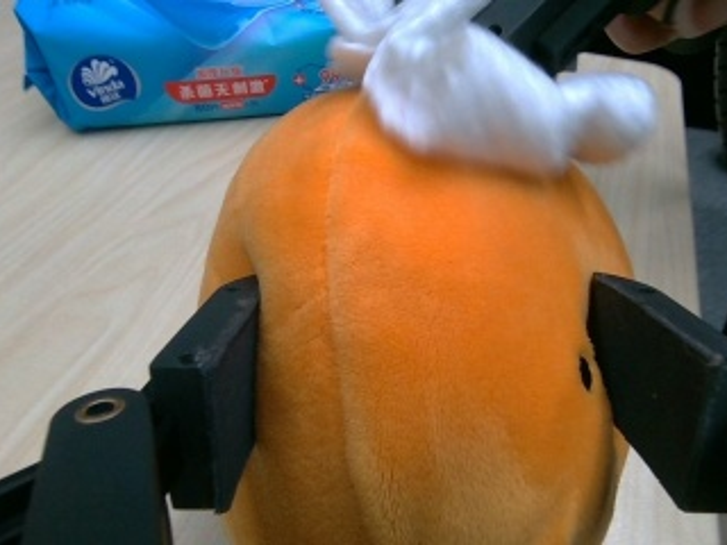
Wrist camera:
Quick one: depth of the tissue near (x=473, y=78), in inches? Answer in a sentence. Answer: In camera coordinates, the tissue near (x=473, y=78) has a depth of 3.3in.
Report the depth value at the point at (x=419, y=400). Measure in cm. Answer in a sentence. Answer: The distance from the camera to the point at (x=419, y=400) is 6.7cm.
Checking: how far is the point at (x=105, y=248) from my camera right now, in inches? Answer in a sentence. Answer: The point at (x=105, y=248) sits 9.2in from the camera.
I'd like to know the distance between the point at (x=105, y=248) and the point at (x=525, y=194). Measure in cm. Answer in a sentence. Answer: The direct distance between the point at (x=105, y=248) and the point at (x=525, y=194) works out to 21.2cm.
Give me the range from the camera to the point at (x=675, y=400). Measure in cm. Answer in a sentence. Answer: From where the picture was taken, the point at (x=675, y=400) is about 6.8cm away.
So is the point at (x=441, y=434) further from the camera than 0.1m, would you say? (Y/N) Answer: N
